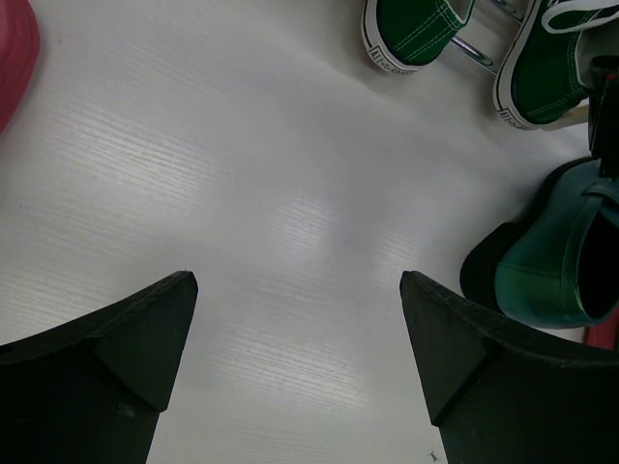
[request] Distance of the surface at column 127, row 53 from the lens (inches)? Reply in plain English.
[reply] Measured from the camera, the surface at column 127, row 53 is 10.3 inches away.
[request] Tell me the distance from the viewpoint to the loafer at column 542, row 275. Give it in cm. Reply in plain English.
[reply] The loafer at column 542, row 275 sits 31.0 centimetres from the camera.
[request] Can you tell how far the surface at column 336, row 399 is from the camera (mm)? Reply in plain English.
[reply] In this image, the depth of the surface at column 336, row 399 is roughly 333 millimetres.
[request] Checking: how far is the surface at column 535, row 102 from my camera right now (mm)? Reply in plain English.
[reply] Looking through the camera, the surface at column 535, row 102 is about 310 millimetres away.
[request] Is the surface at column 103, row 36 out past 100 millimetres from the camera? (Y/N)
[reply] Y
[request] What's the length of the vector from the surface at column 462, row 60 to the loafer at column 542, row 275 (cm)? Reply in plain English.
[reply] The direct distance between the surface at column 462, row 60 and the loafer at column 542, row 275 works out to 21.4 centimetres.
